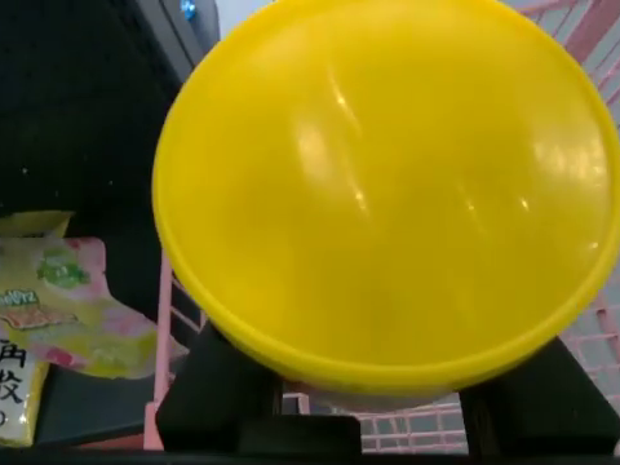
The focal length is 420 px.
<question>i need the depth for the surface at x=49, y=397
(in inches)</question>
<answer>18.3</answer>
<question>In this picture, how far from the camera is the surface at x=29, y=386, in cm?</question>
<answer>45.7</answer>
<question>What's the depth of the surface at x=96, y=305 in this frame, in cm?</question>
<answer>33.6</answer>
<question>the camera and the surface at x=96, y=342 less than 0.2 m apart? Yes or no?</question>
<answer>no</answer>
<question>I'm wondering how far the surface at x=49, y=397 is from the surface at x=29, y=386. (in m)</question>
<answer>0.023</answer>
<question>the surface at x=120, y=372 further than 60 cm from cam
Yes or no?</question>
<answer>no</answer>
